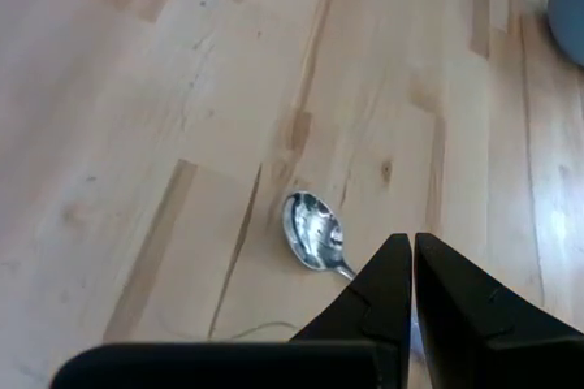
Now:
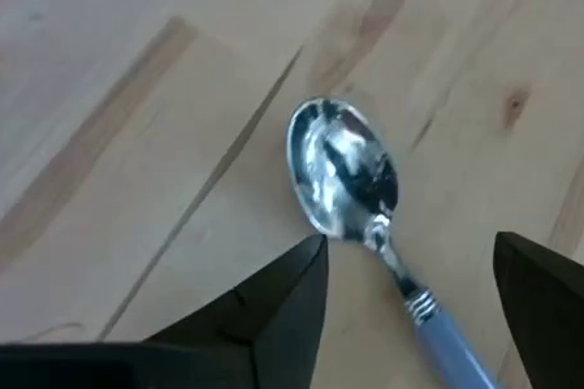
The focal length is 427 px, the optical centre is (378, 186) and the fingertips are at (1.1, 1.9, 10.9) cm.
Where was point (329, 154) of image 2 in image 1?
[309, 227]
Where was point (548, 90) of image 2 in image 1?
[401, 157]
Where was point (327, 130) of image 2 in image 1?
[307, 214]
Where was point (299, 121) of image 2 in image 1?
[291, 211]
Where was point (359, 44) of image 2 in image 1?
[294, 154]
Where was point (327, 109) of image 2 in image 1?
[306, 201]
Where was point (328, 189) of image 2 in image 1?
[312, 245]
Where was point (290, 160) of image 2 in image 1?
[290, 235]
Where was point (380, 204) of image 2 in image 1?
[338, 244]
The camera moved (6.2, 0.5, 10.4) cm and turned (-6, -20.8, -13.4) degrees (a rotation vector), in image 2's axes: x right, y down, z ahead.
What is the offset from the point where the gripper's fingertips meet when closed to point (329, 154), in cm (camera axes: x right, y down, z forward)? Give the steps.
Match in image 1: (309, 227)
Lens distortion: small
Without the rotation = (309, 227) rotated by (6, 20.8, 13.4) degrees = (462, 183)
Disparity in x = 462 - 329 = 133 px
Pixels from centre = 462 - 378 = 84 px
Depth = (focal length · move right - pixels from centre · move ahead) / disparity = (427 · 6.2 - 84 · 10.4) / 133 = (2647.4 - 873.6) / 133 = 1773.8 / 133 = 13.3 cm
Right of the camera = (x - centre x) · depth / focal length = (329 - 378) · 13.3 / 427 = -1.5 cm
Down from the camera = (y - centre y) · depth / focal length = (154 - 186) · 13.3 / 427 = -1.0 cm
From the fingertips = (right, down, depth) - fingertips = (-1.5, -1.0, 13.3) - (1.1, 1.9, 10.9) = (-2.6, -2.9, 2.4) cm
Is that point where the fingertips would close? no
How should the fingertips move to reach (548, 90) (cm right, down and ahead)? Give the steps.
Match in image 1: (401, 157)
Lens distortion: small
Without the rotation = (401, 157) rotated by (6, 20.8, 13.4) degrees = (580, 133)
Disparity in y = 133 - 90 = 43 px
Pixels from centre = 133 - 186 = -53 px
Depth = (focal length · move down - pixels from centre · move ahead) / disparity = (427 · 0.5 - (-53) · 10.4) / 43 = (213.5 - (-551.2)) / 43 = 764.7 / 43 = 17.8 cm
Right of the camera = (x - centre x) · depth / focal length = (548 - 378) · 17.8 / 427 = 7.1 cm
Down from the camera = (y - centre y) · depth / focal length = (90 - 186) · 17.8 / 427 = -4.0 cm
From the fingertips = (right, down, depth) - fingertips = (7.1, -4.0, 17.8) - (1.1, 1.9, 10.9) = (6.0, -5.9, 6.9) cm
Is that point where the fingertips would close? no
